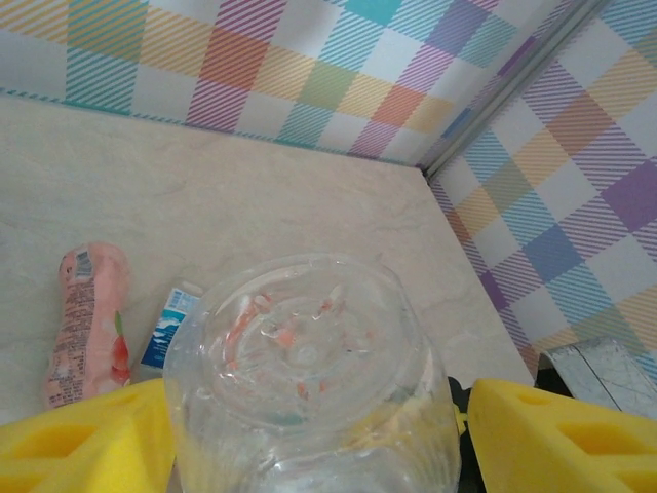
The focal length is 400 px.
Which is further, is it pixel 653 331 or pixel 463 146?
pixel 463 146

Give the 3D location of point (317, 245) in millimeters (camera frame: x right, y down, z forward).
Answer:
(-8, -3, 657)

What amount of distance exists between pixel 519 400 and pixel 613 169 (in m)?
0.795

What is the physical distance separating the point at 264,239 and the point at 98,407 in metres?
0.539

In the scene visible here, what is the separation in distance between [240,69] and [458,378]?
0.603 meters

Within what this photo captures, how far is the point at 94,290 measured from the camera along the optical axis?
0.386m

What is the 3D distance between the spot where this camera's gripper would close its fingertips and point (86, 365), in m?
0.331

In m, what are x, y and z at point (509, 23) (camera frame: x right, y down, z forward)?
(0.339, -0.407, 0.723)

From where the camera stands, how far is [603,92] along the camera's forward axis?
2.333 feet

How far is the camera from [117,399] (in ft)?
0.259

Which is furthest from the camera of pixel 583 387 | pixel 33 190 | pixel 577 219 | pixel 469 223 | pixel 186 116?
pixel 469 223

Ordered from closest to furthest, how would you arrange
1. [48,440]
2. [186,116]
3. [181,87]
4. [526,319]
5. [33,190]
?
[48,440] → [33,190] → [181,87] → [186,116] → [526,319]

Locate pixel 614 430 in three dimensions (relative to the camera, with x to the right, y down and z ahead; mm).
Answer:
(50, 31, 68)

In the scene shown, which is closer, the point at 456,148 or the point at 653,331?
the point at 653,331

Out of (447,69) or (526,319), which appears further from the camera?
(526,319)

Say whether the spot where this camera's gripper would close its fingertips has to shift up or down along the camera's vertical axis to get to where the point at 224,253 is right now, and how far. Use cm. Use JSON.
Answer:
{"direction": "up", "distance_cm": 2.8}

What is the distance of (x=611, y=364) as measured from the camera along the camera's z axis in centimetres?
12.2

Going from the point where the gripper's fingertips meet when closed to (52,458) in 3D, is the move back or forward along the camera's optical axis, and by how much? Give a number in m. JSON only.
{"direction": "back", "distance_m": 0.033}

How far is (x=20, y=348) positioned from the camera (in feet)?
1.260

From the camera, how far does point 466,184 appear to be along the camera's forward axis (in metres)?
0.950

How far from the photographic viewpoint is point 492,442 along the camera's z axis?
82 millimetres

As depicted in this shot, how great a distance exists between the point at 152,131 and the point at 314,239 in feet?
1.004

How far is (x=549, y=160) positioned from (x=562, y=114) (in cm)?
8.8

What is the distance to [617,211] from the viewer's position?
0.690 metres

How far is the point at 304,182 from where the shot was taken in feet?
2.407

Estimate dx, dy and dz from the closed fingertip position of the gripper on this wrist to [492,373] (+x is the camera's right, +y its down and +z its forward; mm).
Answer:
(289, 179, 593)

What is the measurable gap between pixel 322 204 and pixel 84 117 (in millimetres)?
391
